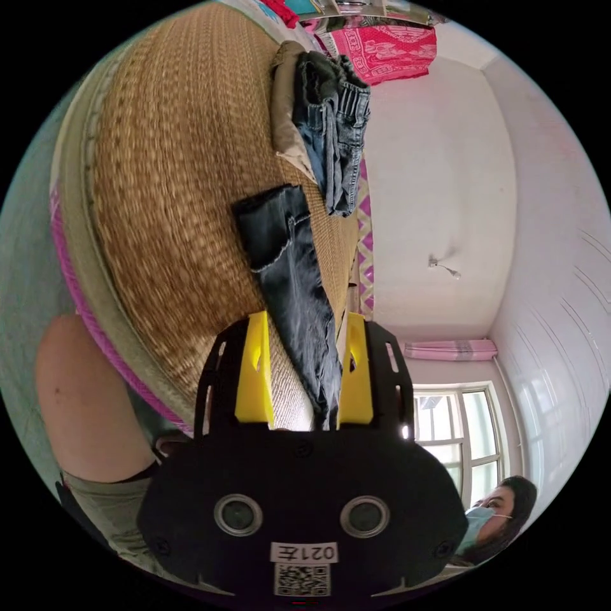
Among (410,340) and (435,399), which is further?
(410,340)

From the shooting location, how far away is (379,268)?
2.428m

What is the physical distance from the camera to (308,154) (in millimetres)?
294

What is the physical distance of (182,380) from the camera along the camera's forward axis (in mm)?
117

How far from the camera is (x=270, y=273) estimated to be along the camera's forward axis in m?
0.215

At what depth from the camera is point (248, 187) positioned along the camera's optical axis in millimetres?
185

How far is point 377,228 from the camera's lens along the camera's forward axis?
213.6 cm

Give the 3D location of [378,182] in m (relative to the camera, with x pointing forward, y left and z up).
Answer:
(1.821, -0.901, 1.604)

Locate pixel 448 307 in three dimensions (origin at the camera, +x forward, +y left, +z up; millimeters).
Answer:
(2292, -2206, 43)

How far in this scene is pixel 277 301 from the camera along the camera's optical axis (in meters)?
0.240

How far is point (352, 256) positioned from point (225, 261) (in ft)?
5.022

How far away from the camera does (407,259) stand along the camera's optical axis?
7.241ft

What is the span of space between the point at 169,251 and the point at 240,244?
0.089 m

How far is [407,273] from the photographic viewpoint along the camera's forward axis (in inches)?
90.81

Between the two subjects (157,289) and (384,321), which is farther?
(384,321)

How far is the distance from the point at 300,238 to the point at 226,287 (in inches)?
7.30

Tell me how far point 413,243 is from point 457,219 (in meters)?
0.717

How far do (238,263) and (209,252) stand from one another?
0.043 meters

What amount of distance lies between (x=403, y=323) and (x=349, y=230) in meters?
2.131

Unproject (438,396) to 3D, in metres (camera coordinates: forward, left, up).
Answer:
(2.150, -2.046, -1.336)

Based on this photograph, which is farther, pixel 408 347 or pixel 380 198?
pixel 408 347

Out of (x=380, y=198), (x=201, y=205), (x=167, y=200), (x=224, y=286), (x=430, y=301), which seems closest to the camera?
(x=167, y=200)

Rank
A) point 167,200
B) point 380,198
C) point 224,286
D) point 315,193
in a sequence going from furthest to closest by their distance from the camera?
point 380,198, point 315,193, point 224,286, point 167,200
